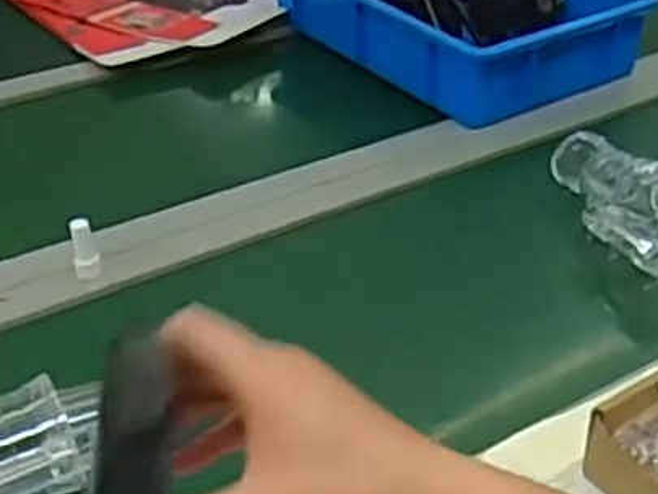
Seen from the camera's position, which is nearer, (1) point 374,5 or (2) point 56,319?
(2) point 56,319

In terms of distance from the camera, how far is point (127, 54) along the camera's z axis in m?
1.143

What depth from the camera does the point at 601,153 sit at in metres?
0.873

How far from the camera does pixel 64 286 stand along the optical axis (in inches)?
30.78

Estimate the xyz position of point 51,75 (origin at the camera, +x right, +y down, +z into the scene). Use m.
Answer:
(-0.325, -0.201, 1.151)

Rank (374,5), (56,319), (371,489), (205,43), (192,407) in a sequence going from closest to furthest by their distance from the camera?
(371,489)
(192,407)
(56,319)
(374,5)
(205,43)

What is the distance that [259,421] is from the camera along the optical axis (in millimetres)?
340

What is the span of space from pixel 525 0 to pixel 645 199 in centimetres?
34.8

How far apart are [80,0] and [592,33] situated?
0.659m

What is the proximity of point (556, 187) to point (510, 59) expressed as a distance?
0.153 metres

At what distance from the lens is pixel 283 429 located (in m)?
0.336

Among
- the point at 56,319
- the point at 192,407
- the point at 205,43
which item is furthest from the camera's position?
the point at 205,43

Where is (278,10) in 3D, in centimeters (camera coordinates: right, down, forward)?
(-6.3, -29.5, 121.4)

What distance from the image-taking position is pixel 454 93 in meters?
1.003

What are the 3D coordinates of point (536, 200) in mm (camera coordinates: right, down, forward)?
(197, -44, 905)

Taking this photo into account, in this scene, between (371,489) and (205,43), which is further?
(205,43)

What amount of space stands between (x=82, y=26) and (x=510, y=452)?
82.4 centimetres

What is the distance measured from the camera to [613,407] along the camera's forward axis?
57.3cm

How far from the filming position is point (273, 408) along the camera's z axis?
34.0cm

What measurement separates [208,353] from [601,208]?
53.7 centimetres

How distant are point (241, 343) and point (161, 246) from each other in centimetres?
49.0

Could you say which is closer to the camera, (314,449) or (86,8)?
(314,449)

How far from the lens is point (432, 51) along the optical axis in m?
0.998
